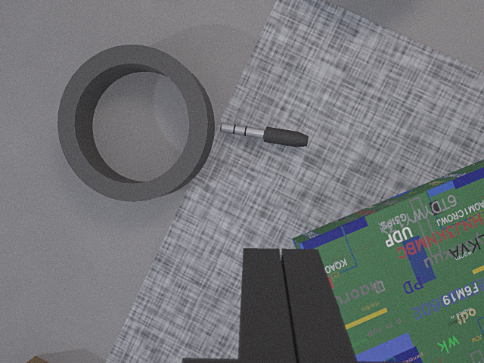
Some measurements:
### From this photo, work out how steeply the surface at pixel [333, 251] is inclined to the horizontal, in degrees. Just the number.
11

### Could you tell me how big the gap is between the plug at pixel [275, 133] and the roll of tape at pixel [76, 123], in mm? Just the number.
5

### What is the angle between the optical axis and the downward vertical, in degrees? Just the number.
7

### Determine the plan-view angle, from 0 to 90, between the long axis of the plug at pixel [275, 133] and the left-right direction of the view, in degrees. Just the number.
10

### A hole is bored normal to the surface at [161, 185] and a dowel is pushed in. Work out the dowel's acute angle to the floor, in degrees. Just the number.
90

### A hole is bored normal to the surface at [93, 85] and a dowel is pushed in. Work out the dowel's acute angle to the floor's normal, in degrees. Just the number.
90

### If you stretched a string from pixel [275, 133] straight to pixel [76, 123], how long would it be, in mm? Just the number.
130

